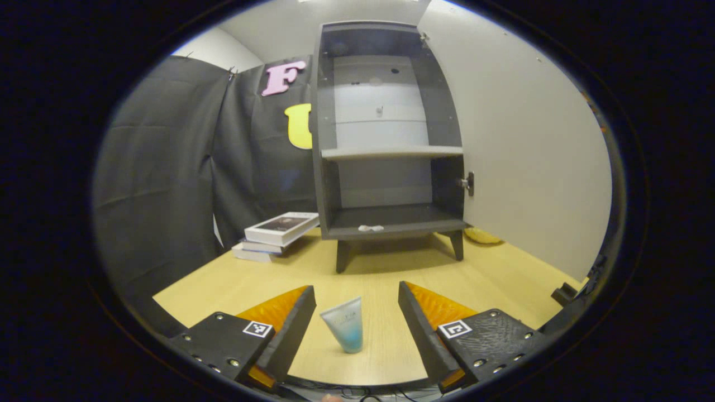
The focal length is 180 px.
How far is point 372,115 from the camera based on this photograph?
422 millimetres

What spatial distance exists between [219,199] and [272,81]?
2.095 feet

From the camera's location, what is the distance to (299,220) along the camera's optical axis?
401 mm

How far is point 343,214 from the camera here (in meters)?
0.383

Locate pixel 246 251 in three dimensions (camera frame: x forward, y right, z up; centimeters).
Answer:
(33.3, -24.9, -12.3)

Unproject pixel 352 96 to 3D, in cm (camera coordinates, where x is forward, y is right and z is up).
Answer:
(41.4, -1.3, 33.6)

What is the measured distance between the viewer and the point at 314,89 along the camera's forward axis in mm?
237

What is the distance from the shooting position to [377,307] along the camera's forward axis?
202 mm

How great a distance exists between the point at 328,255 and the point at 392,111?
445mm

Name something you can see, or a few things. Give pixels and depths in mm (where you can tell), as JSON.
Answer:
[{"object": "black clamp", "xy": [561, 293]}, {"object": "white-to-blue tube", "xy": [343, 330]}, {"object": "small white scrap", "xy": [368, 228], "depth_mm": 280}, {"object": "dark cabinet", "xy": [386, 145]}, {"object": "wooden table", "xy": [223, 285], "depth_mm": 231}]

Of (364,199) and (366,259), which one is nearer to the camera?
(366,259)

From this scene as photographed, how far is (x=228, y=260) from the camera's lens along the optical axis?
0.329 m

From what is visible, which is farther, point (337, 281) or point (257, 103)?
point (257, 103)

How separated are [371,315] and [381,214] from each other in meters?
0.226

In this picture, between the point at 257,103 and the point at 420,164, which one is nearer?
the point at 420,164

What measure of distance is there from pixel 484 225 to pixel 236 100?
99.7cm

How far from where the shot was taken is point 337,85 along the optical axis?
40.8 cm

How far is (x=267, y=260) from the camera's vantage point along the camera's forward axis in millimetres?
333
